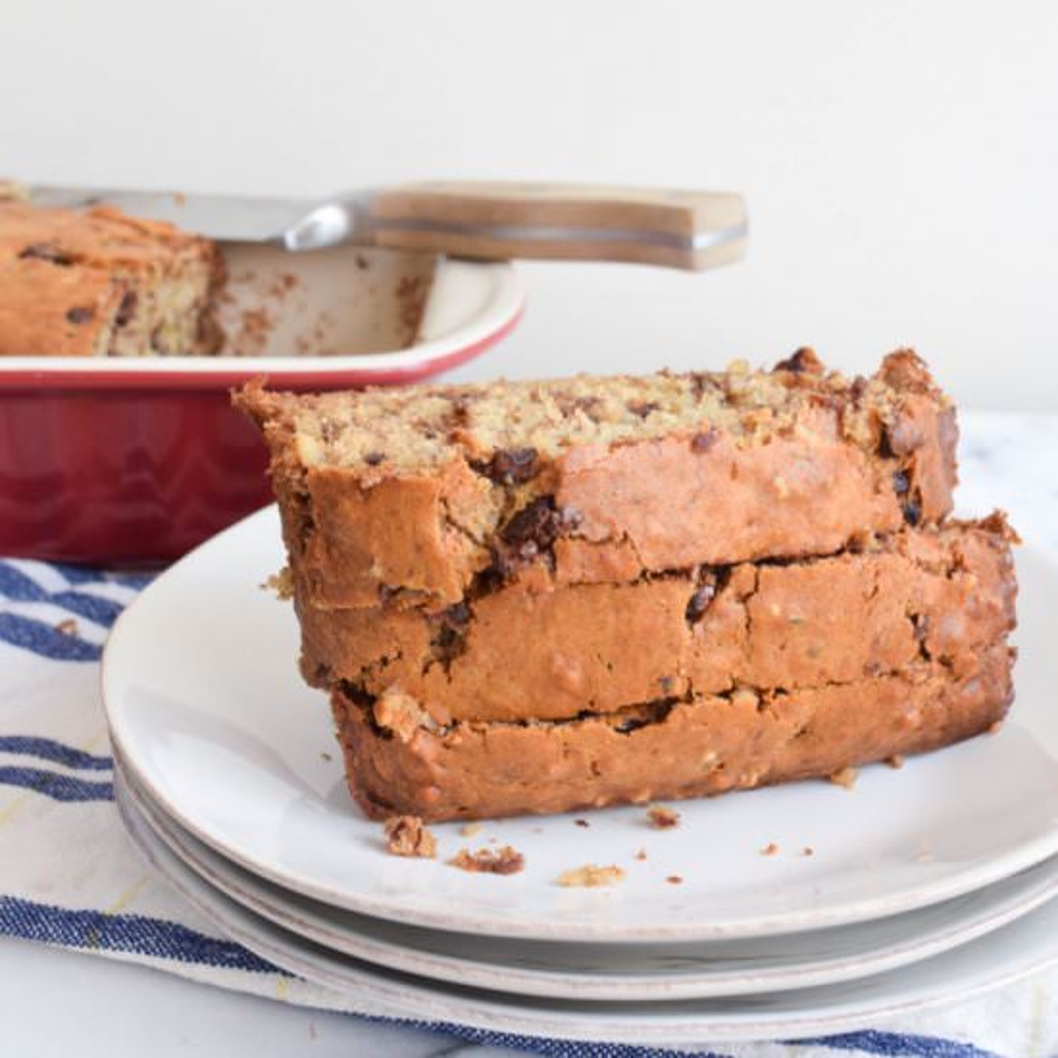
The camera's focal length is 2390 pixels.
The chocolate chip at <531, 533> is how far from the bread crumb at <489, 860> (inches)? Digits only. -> 2.0
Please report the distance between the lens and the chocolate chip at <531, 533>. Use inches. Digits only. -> 14.4
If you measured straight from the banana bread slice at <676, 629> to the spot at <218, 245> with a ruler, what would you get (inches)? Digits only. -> 11.0
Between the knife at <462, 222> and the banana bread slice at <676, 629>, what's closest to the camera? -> banana bread slice
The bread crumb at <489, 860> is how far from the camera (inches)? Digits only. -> 14.2
